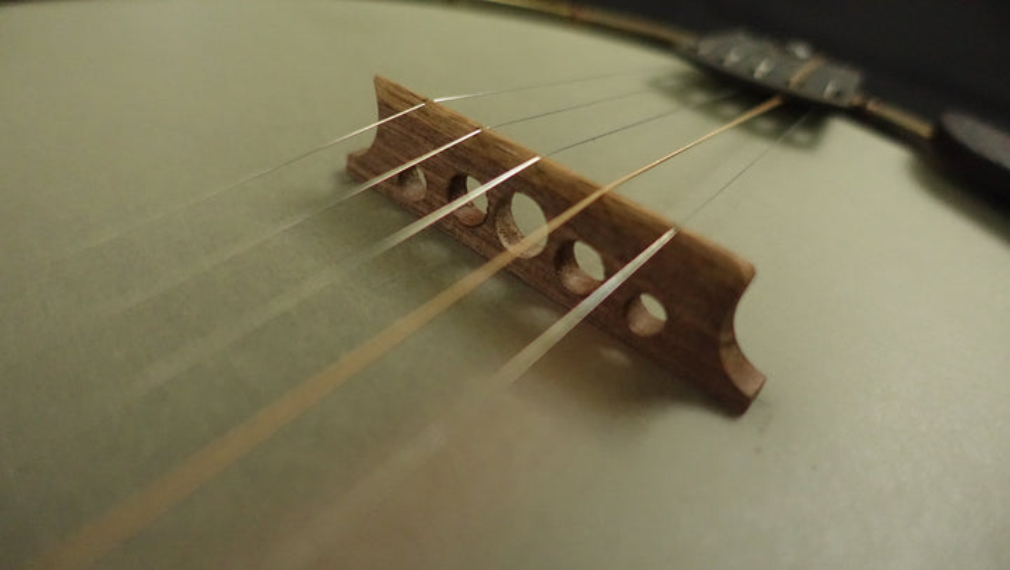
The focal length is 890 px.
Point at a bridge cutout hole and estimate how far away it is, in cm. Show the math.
Location: (521, 223)
Edge pixels: (515, 193), (528, 257)
Apparent size = √((528 − 515)² + (257 − 193)²) = 65 px
Physical size ≈ 1.0 cm
Depth = focal length × physical size / apparent size = 890 × 1.0 / 65 = 13.7 cm
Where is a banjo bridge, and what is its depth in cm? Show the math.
Location: (554, 263)
Edge pixels: (380, 117), (762, 375)
Apparent size = √((762 − 380)² + (375 − 117)²) = 461 px
Physical size ≈ 6.0 cm
Depth = focal length × physical size / apparent size = 890 × 6.0 / 461 = 11.6 cm
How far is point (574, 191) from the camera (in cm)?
11.7
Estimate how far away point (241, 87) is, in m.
0.16
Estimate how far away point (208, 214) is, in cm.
13.1
